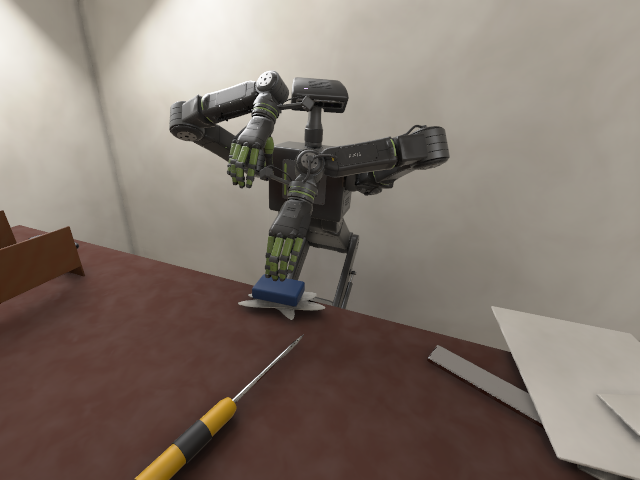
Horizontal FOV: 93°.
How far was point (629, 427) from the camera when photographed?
0.482m

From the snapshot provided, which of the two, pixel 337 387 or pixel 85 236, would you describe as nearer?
pixel 337 387

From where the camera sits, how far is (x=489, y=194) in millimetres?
1412

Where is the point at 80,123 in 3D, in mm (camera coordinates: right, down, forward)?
(-1436, -699, 1830)

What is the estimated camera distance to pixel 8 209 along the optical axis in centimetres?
158.1

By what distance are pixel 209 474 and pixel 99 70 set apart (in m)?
2.272

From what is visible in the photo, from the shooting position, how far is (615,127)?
117.8 cm

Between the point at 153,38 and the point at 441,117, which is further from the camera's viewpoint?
the point at 153,38

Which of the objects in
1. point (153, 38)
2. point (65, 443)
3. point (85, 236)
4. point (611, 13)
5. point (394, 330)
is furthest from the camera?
point (85, 236)

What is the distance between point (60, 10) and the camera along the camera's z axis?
163.0 cm

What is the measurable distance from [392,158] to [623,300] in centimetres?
150.6

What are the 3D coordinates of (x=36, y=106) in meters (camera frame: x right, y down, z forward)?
(-1.496, -0.705, 1.610)

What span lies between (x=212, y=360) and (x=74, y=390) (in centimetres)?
21.4

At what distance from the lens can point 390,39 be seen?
51.17 inches

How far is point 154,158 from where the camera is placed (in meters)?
1.954

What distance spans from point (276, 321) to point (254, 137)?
413mm

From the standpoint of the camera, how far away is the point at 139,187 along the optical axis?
209.3cm

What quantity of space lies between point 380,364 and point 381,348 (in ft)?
0.139

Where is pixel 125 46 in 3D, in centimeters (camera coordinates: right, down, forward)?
(-109.0, -108.5, 171.0)

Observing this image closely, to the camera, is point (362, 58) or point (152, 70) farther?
point (152, 70)

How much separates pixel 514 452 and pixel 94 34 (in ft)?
8.280

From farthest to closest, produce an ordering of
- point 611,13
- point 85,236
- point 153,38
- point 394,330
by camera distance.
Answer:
point 85,236 → point 153,38 → point 611,13 → point 394,330

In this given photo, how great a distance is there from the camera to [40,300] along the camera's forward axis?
2.270 feet
